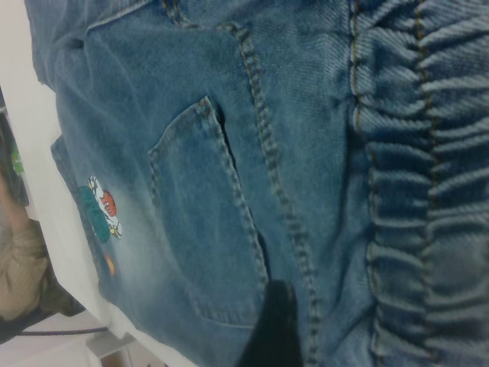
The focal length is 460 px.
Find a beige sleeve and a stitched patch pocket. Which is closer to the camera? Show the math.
Beige sleeve: pixel (24, 260), depth ≈ 192.6 cm
Stitched patch pocket: pixel (201, 204), depth ≈ 26.0 cm
Comparison: 26.0 < 192.6
Closer: stitched patch pocket
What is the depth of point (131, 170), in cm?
33.1
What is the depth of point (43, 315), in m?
2.04
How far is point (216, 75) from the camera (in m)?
0.21
